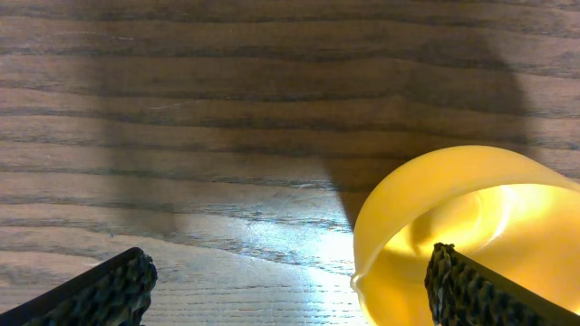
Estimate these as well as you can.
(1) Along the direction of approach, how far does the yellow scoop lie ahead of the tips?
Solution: 0.8cm
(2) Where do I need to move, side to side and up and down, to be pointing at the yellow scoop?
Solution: Right 7.8cm, then up 0.7cm
